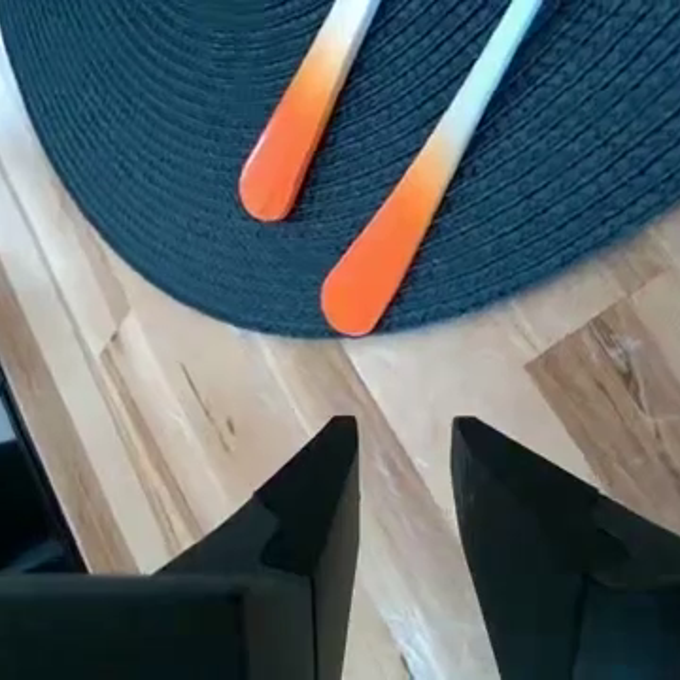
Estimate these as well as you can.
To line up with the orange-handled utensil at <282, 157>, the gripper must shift left.
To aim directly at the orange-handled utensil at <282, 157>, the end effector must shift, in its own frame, up.
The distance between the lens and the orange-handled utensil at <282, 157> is 7.2 inches.
